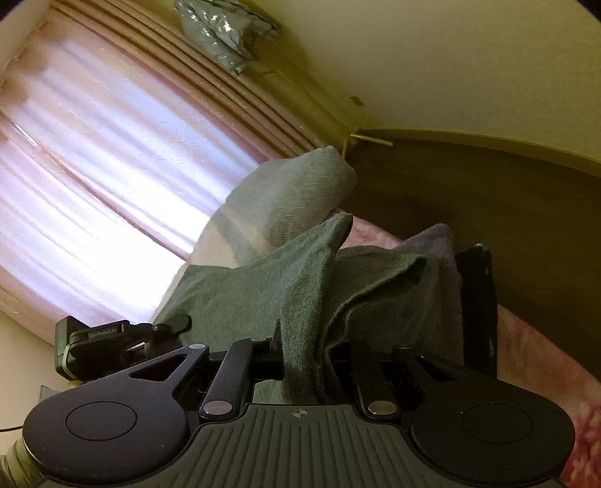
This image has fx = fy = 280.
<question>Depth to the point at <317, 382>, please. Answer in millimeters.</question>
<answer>91 millimeters</answer>
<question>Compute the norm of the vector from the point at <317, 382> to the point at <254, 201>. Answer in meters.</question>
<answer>0.826 meters</answer>
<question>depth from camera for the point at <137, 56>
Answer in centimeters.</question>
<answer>116.0 centimeters</answer>
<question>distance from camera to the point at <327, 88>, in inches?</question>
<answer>67.7 inches</answer>
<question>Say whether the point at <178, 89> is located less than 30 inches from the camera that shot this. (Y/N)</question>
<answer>N</answer>
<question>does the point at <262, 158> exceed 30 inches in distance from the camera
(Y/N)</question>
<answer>Y</answer>
